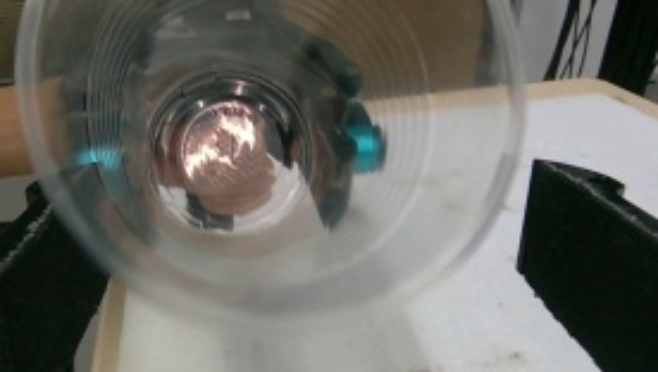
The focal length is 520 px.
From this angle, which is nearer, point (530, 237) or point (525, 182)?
point (530, 237)

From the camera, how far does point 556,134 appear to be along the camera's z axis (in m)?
0.521

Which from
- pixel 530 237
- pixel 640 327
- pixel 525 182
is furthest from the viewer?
pixel 525 182

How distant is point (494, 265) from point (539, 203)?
265 millimetres

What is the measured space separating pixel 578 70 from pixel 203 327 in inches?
49.13

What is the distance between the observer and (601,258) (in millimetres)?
86

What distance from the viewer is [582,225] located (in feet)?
0.296

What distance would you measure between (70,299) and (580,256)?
0.083m

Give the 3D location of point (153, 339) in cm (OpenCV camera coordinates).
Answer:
(-10.1, 8.9, 29.2)

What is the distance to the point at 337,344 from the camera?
29.3cm

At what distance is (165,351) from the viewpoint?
28.4 centimetres

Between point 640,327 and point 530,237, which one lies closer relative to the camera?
point 640,327

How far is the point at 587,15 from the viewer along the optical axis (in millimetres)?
1226

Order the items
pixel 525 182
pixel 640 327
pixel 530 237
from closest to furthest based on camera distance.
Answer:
pixel 640 327 < pixel 530 237 < pixel 525 182

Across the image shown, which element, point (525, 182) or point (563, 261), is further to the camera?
point (525, 182)

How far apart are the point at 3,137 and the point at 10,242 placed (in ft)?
1.086

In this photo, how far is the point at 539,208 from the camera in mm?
101

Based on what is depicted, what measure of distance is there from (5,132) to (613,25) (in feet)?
4.549

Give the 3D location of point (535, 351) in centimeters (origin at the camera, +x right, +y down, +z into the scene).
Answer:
(10.7, 8.7, 29.3)

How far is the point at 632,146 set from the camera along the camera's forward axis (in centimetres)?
49.6

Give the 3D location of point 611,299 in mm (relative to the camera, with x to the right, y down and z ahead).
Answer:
(42, 17, 85)

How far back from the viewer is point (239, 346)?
0.948ft

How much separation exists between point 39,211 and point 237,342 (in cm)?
23.4
